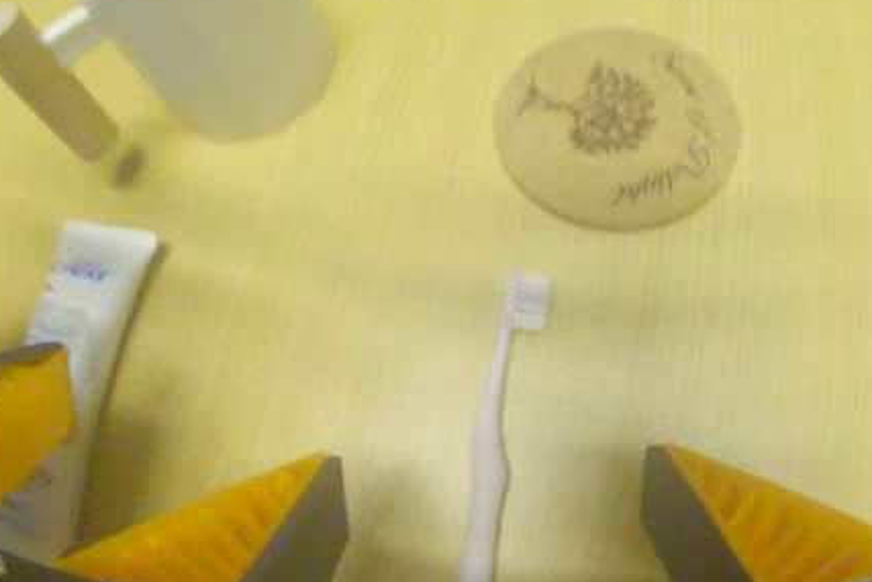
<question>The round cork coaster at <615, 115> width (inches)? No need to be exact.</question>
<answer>4 in</answer>
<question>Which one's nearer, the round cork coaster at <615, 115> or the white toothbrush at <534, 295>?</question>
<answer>the white toothbrush</answer>
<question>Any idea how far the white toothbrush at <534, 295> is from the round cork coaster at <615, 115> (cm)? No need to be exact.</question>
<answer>9 cm</answer>
